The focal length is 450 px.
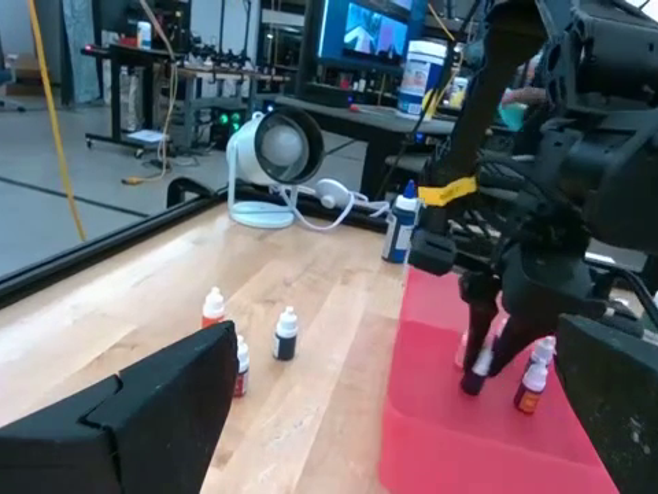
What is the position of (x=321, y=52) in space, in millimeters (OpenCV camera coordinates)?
(-17, -478, 1099)

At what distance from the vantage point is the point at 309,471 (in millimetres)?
284

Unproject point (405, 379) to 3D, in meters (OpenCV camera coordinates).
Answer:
(0.067, 0.116, 0.385)

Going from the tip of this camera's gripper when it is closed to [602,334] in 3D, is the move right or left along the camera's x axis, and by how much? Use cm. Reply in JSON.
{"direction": "right", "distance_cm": 4.0}

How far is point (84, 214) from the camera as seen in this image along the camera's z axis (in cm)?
239.9

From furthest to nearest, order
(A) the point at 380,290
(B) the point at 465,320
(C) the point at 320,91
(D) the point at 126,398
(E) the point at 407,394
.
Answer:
(C) the point at 320,91 → (A) the point at 380,290 → (B) the point at 465,320 → (E) the point at 407,394 → (D) the point at 126,398

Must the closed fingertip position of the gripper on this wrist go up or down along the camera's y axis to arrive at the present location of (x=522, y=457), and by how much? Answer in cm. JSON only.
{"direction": "down", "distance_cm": 10.2}

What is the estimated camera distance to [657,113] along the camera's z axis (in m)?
0.221

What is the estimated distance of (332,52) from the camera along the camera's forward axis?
1130 millimetres

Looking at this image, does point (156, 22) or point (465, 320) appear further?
point (156, 22)

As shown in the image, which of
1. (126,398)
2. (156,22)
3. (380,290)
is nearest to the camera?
(126,398)

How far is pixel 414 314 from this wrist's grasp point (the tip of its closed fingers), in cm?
38.4

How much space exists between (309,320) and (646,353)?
0.384m

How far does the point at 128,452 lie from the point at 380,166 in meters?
1.030

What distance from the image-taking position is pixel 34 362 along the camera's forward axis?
1.104 ft

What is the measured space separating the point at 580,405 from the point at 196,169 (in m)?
3.465

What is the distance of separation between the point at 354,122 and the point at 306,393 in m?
0.828

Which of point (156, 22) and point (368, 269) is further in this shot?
point (156, 22)

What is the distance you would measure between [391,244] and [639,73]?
0.387m

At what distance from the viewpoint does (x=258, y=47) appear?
3.825m

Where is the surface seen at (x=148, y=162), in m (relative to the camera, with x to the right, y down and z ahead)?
(-1.362, -0.639, 3.438)

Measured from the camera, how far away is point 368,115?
1.154 metres

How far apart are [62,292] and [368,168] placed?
2.530 feet

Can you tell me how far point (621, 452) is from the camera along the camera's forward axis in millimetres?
79

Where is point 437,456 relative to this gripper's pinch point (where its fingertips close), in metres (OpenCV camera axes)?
(0.050, 0.106, 0.154)

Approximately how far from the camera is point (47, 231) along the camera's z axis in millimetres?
2155

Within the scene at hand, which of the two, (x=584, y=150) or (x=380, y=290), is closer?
(x=584, y=150)
